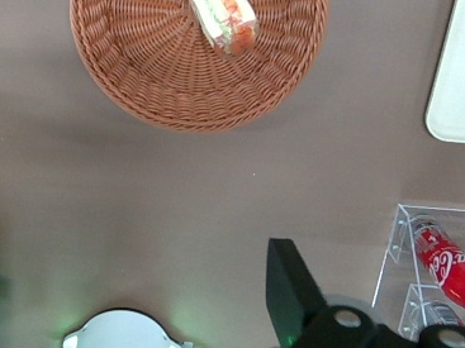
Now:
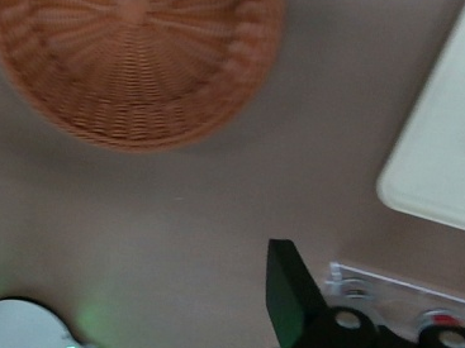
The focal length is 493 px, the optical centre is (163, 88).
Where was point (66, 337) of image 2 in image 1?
[166, 338]
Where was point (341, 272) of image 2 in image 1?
[407, 211]
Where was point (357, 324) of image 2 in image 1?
on the gripper
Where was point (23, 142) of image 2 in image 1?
[106, 151]
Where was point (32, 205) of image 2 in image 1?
[119, 211]
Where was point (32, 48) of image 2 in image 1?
[114, 57]
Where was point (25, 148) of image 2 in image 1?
[108, 157]
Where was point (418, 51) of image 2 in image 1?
[437, 1]
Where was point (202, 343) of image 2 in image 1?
hidden
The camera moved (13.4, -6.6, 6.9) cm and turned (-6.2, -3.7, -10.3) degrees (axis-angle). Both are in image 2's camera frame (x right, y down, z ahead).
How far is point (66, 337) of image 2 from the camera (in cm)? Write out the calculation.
In image 1: (166, 338)
Lens distortion: small
Without the rotation = (166, 338) rotated by (6.2, 3.7, 10.3) degrees = (159, 274)
Parallax in x = 159 - 66 = 93 px
Pixels from centre = 159 - 163 = -4 px
Depth = (focal length * move right - pixels from centre * move ahead) / parallax = (493 * 13.4 - (-4) * 6.9) / 93 = (6606.2 - (-27.6)) / 93 = 6633.8 / 93 = 71.3 cm
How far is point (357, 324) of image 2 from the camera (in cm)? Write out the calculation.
In image 1: it moves with the camera, so can't triangulate
Estimated depth: about 10.1 cm
